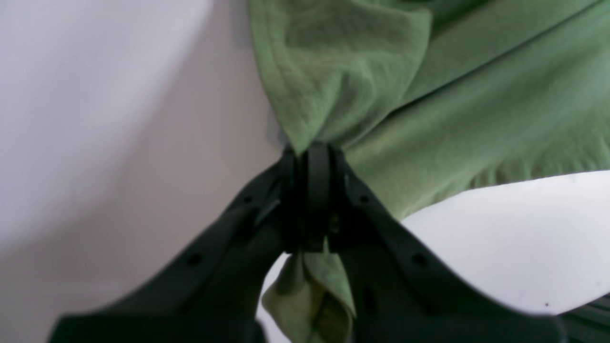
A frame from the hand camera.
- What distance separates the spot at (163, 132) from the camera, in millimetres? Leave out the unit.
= 158
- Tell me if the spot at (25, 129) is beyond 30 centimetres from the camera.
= no
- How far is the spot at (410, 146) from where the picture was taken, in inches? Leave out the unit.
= 6.2
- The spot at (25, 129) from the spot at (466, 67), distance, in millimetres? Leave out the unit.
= 276
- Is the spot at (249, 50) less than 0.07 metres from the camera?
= no
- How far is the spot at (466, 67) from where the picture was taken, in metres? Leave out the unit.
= 0.166
